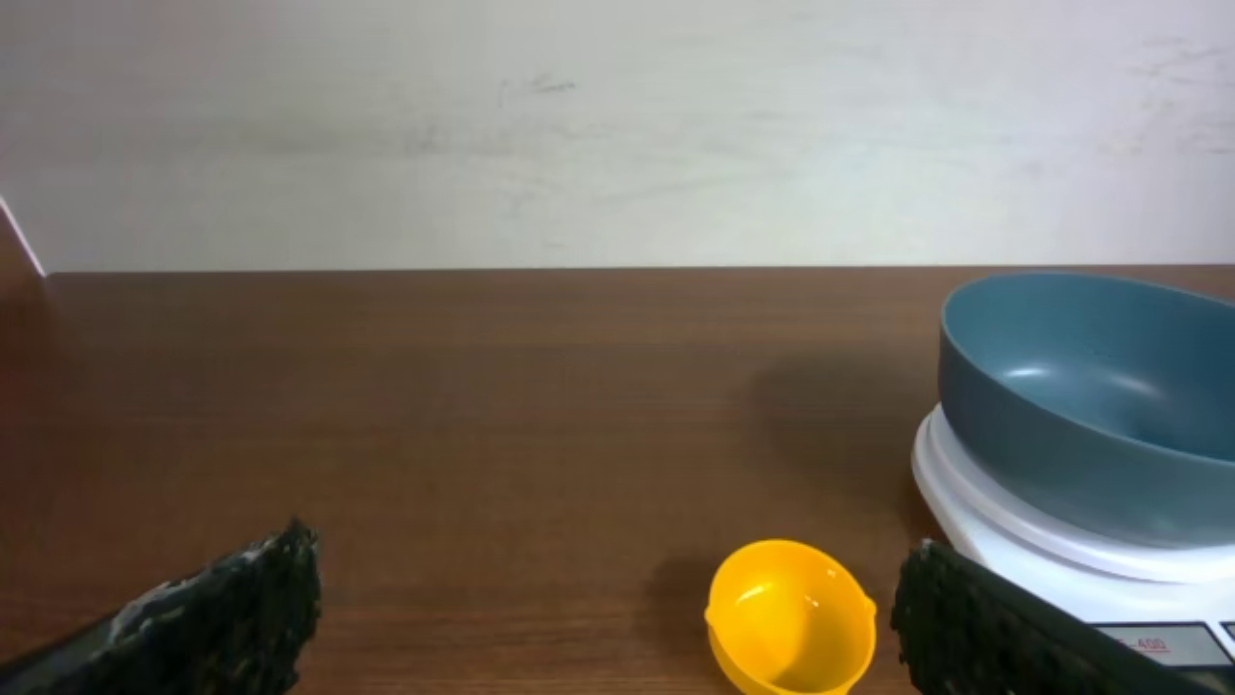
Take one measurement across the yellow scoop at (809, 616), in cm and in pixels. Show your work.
Real span ≈ 6.8 cm
Opposite edges: (705, 616), (875, 616)
Apparent span = 875 - 705 = 170 px
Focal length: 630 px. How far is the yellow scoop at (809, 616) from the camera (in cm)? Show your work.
Distance from the camera = focal length * real span / apparent span = 630 * 6.8 / 170 = 25.2 cm
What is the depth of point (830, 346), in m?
0.493
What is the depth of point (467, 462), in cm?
37.5
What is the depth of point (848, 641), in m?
0.248
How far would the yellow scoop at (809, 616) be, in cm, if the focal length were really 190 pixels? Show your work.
Distance from the camera = focal length * real span / apparent span = 190 * 6.8 / 170 = 7.6 cm
